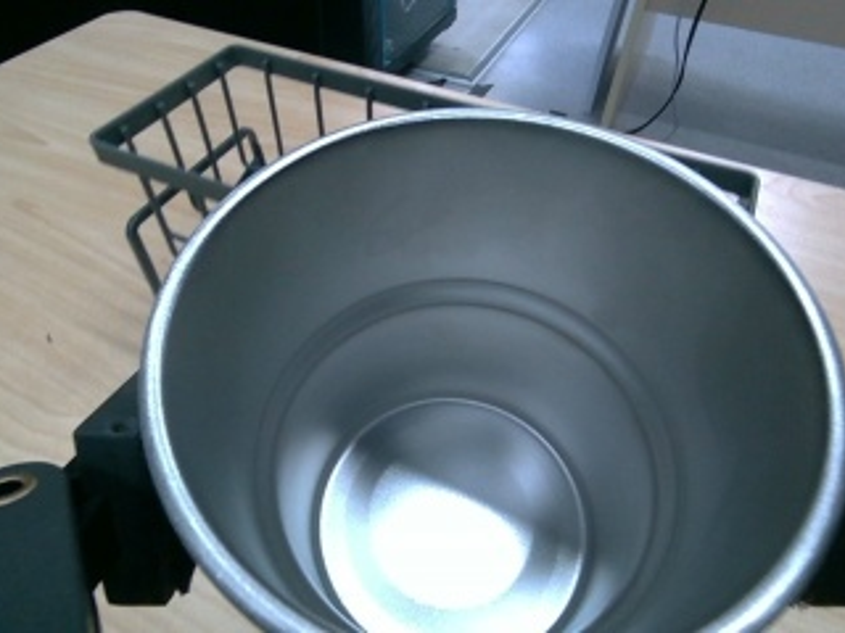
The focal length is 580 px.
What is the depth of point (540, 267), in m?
0.087
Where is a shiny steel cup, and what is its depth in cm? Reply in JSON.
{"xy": [497, 431], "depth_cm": 10.5}
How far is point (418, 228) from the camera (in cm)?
8.5
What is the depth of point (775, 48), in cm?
192.8
